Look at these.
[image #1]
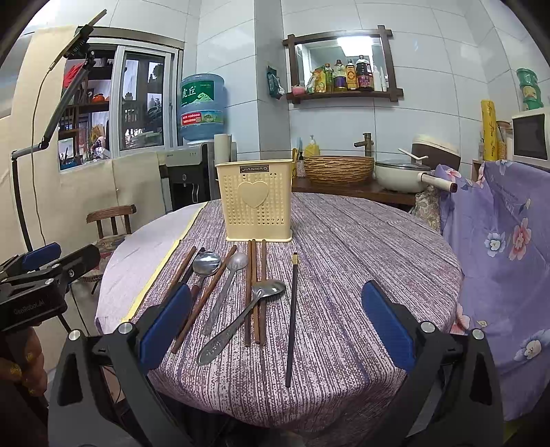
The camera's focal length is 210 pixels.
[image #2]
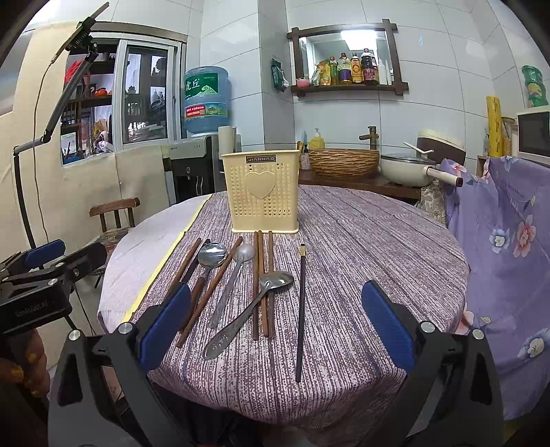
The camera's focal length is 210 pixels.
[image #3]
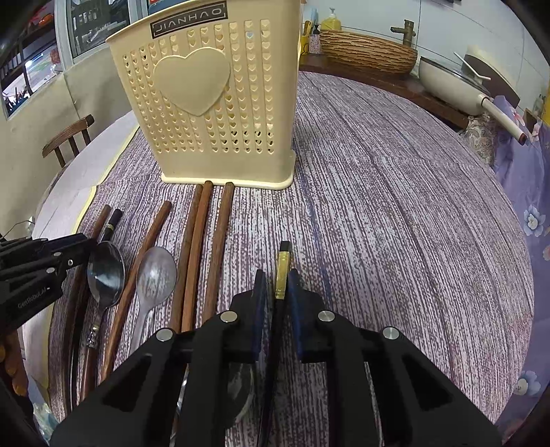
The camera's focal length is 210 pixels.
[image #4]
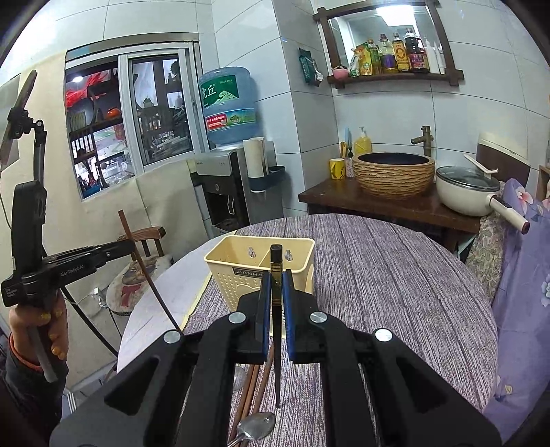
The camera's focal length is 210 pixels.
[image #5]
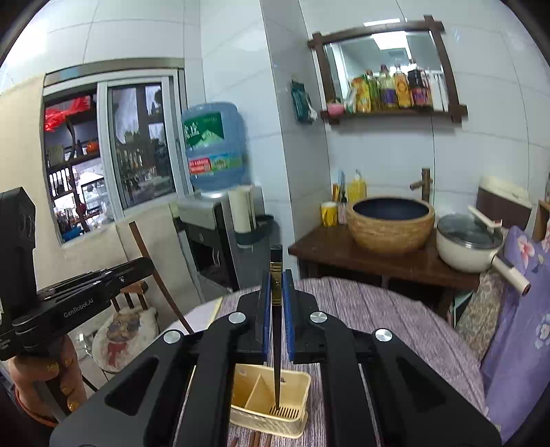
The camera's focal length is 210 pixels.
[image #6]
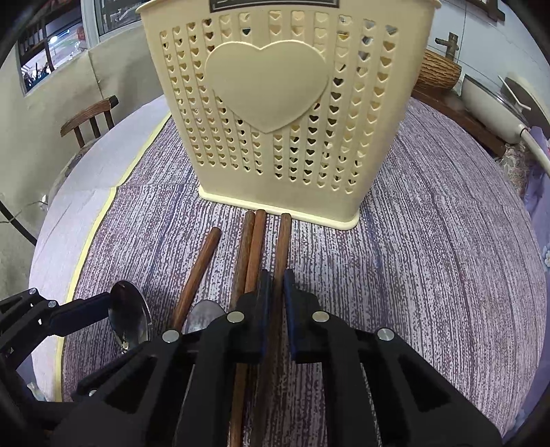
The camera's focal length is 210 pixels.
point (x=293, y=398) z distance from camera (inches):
3.4
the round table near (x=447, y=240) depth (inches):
5.5
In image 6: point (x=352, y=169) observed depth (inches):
4.3
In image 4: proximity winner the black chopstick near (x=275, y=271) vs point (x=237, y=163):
black chopstick near (x=275, y=271)
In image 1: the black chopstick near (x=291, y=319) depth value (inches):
8.3
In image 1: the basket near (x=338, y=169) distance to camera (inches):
36.1
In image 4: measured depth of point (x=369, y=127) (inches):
39.5
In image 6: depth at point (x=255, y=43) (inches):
2.5
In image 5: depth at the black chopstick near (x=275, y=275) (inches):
4.4
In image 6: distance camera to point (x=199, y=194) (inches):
6.7
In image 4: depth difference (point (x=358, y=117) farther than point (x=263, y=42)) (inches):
10.4
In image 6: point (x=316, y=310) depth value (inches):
3.4
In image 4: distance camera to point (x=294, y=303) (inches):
3.4
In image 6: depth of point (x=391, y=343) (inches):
2.3
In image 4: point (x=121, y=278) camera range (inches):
27.2
